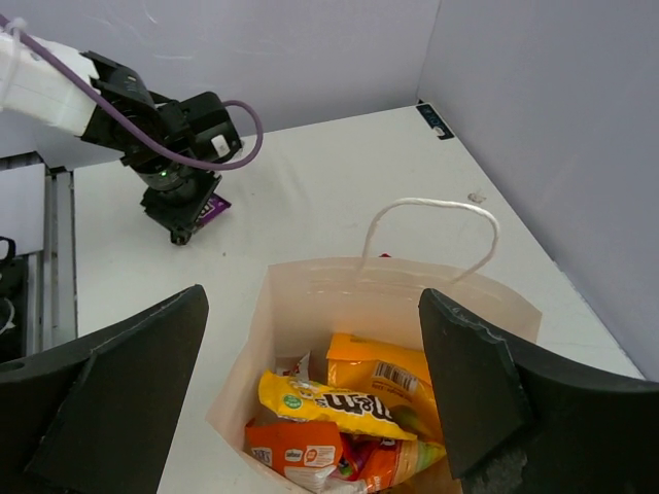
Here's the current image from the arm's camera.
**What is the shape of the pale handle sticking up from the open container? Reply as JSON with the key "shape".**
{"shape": "arched loop"}

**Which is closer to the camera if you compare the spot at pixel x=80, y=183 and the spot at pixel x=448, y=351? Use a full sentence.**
Checking the spot at pixel x=80, y=183 against the spot at pixel x=448, y=351, the one with less depth is the spot at pixel x=448, y=351.

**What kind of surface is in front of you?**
It is a plain white tabletop with grey panels behind it.

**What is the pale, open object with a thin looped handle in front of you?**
It is an open bag with snack packages inside.

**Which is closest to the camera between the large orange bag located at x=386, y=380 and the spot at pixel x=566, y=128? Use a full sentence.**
Of the large orange bag located at x=386, y=380 and the spot at pixel x=566, y=128, nearest the camera position is the large orange bag located at x=386, y=380.

